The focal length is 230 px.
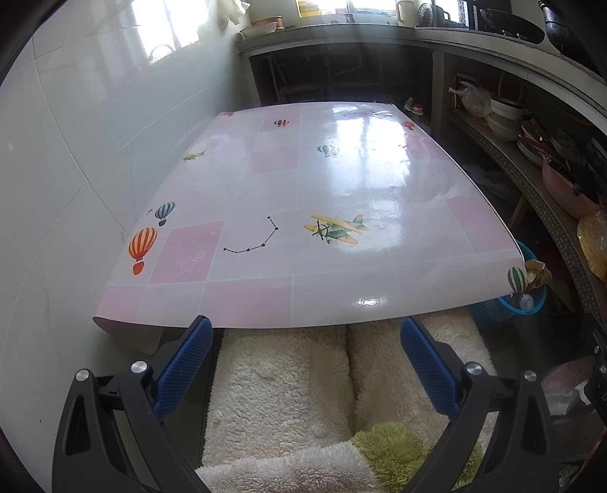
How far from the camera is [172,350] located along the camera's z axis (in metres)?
0.076

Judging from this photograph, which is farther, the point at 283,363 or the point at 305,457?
the point at 283,363

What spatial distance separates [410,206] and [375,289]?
130mm

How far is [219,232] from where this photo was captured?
0.290 m

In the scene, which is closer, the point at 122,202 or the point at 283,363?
the point at 283,363

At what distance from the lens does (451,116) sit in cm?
80.5

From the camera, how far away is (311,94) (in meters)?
1.369

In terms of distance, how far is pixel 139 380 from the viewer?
5.3 cm

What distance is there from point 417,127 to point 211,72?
30.89 inches

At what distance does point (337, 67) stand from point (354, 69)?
0.107 metres

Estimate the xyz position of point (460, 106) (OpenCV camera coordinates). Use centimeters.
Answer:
(74.9, -71.3, 75.4)

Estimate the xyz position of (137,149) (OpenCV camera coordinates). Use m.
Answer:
(-0.375, -0.241, 0.389)

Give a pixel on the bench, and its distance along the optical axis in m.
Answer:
(304, 266), 0.235 m

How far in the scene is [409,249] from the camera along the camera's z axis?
0.226m

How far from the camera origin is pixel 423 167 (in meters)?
0.315

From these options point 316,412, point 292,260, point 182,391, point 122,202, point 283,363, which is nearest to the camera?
point 182,391

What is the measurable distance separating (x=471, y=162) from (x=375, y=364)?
53.77 inches

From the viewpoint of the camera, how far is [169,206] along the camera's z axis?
1.172ft
